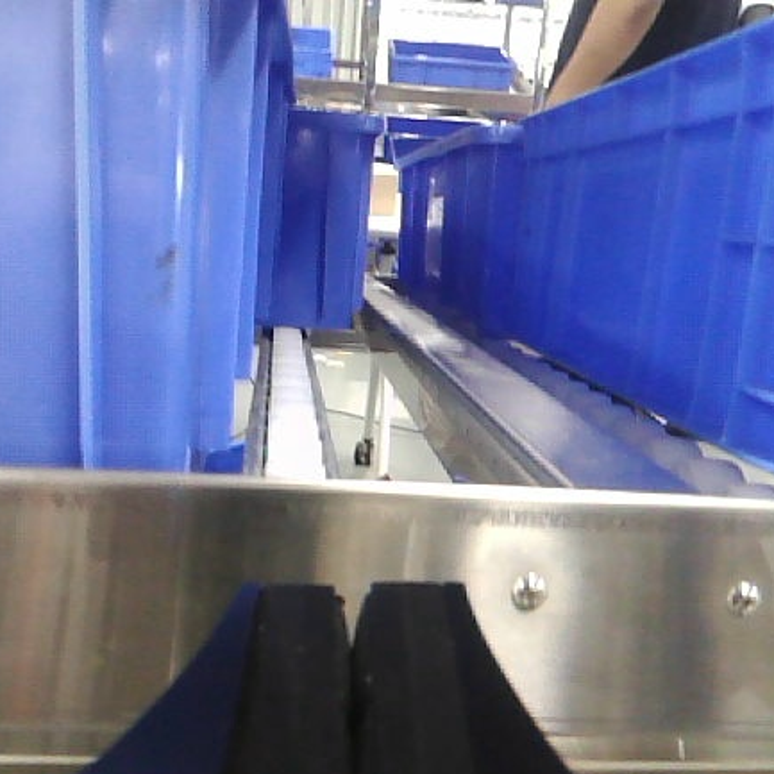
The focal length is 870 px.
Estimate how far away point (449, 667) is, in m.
0.091
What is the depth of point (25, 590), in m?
0.222
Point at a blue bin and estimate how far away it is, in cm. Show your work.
Location: (723, 263)
Opposite edges: (722, 40), (722, 442)
Size in the image = 442 - 40 = 402 px
Real size ≈ 16.4 cm
Depth = focal length * real size / size in the image = 870 * 16.4 / 402 = 35.5 cm
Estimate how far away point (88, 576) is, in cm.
22.3
